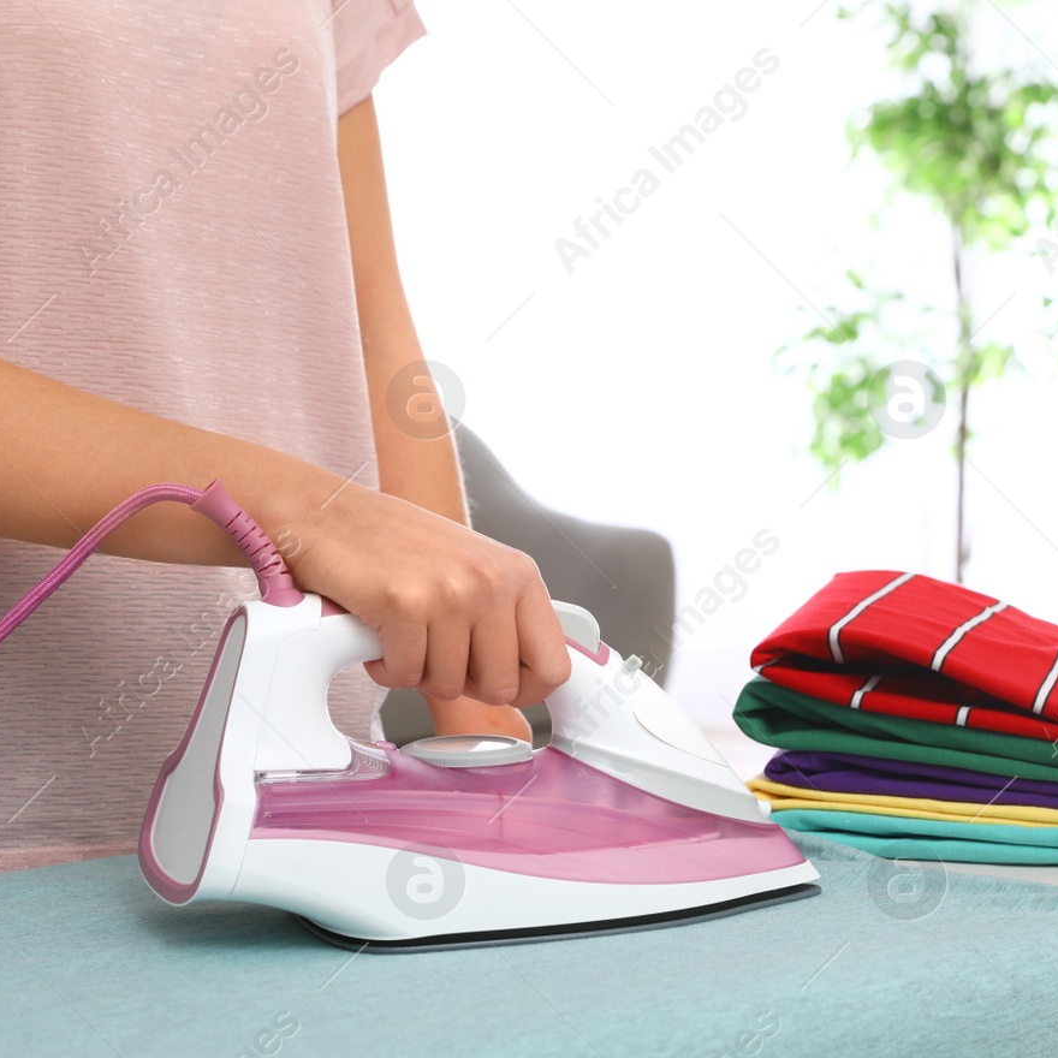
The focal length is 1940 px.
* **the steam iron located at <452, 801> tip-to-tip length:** 23.2 cm.
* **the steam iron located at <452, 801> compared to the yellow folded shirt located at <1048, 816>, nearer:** The steam iron.
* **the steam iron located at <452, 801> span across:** 12.9 cm.
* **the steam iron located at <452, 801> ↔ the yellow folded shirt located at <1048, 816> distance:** 28.8 cm.
